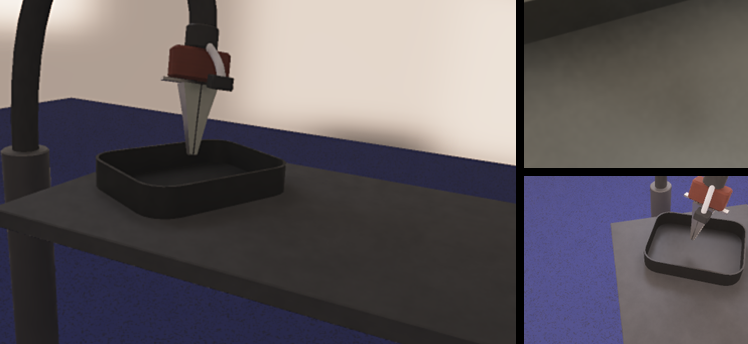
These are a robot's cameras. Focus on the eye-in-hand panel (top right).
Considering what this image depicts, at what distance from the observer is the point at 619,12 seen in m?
0.176

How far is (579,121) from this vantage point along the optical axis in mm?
181

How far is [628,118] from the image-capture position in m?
0.180

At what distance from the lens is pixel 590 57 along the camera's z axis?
0.605ft

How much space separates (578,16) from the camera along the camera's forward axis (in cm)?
16.6

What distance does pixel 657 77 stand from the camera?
18.1cm

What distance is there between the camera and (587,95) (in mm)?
182

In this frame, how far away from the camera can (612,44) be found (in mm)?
185
